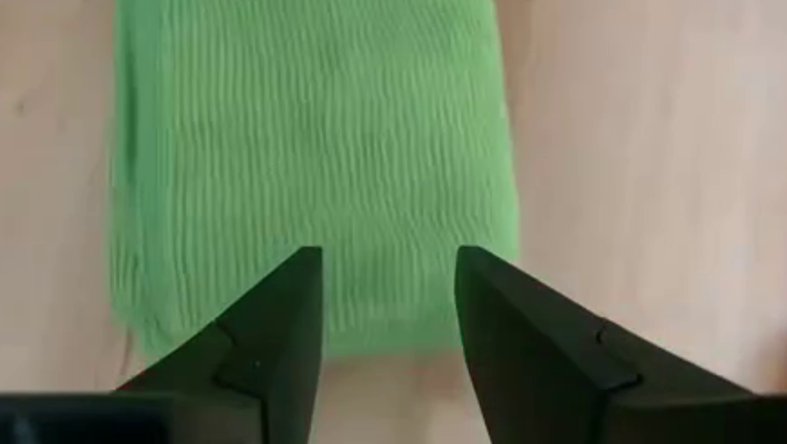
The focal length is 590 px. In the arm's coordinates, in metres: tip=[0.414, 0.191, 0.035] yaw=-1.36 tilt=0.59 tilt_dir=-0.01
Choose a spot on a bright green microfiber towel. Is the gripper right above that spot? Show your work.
Bright green microfiber towel: pixel (313, 111)
Where the gripper would land: (374, 273)
Gap right in the picture ~ -0.014 m
Gap up in the picture ~ 0.037 m
Picture right, in the arm's axes = (cos(yaw), sin(yaw)) = (cos(-1.36), sin(-1.36)) = (0.209, -0.978)
Picture up, in the arm's axes = (-sin(yaw), cos(yaw)) = (0.978, 0.209)
Move = gap right * picture right + gap up * picture up = -0.014 * (0.209, -0.978) + 0.037 * (0.978, 0.209) = (0.033, 0.021) m
Goal = tip + move = (0.414, 0.191) + (0.033, 0.021) = (0.447, 0.212) m
Length of the move = sqrt(0.033**2 + 0.021**2) = 0.039 m
Lined up (within 0.02 m)? 0.039 >= 0.02, so no
